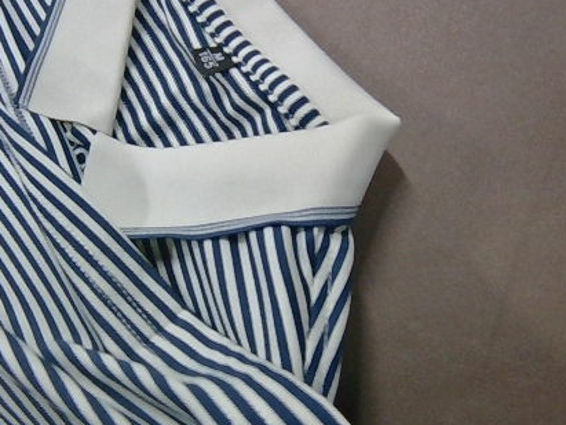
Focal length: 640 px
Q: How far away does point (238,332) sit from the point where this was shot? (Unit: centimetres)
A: 22.9 cm, roughly.
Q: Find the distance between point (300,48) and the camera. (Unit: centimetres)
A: 25.4 cm.
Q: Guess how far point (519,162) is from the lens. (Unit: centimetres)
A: I'd say 23.4 cm.
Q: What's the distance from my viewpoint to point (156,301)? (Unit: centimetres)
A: 23.7 cm, roughly.
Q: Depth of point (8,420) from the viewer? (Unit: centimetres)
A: It's about 24.1 cm away.
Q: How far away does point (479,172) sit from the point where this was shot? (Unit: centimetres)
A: That's 23.6 cm.
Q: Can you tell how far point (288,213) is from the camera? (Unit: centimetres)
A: Point (288,213) sits about 23.1 cm away.
